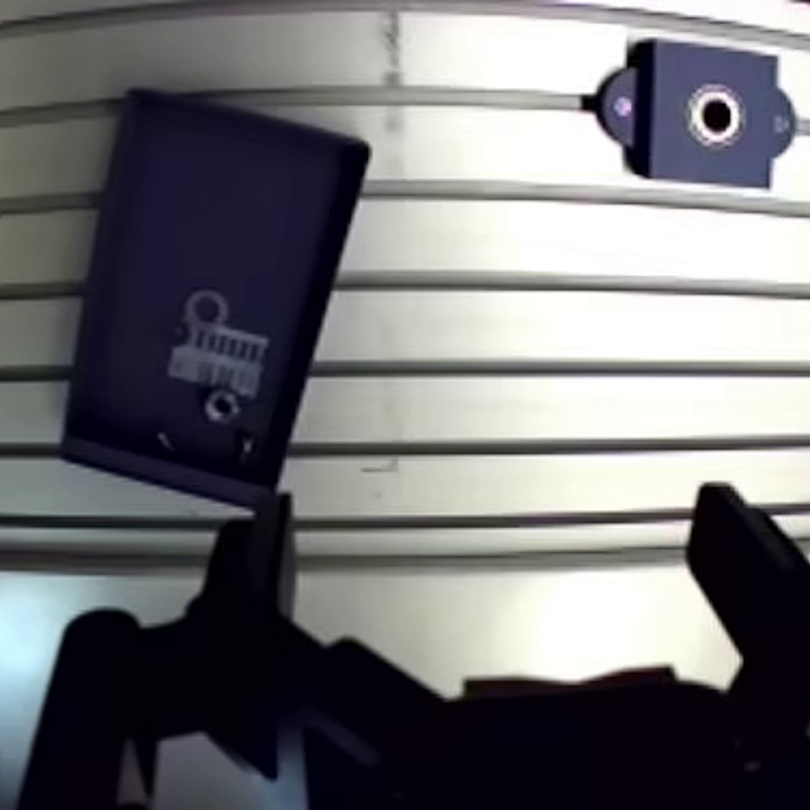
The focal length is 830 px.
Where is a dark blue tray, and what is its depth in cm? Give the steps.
Location: (246, 201)
Endpoints: (157, 483), (249, 113)
Span in the image = sqrt((249 - 157)**2 + (483 - 113)**2) = 381 px
Physical span ~ 20.9 cm
Depth = focal length * physical span / span in the image = 830 * 20.9 / 381 = 45.5 cm
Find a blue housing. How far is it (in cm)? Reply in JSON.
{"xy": [701, 121], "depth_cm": 38.4}
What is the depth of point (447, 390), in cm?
46.9
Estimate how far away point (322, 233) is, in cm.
42.9
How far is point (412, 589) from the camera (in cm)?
51.4
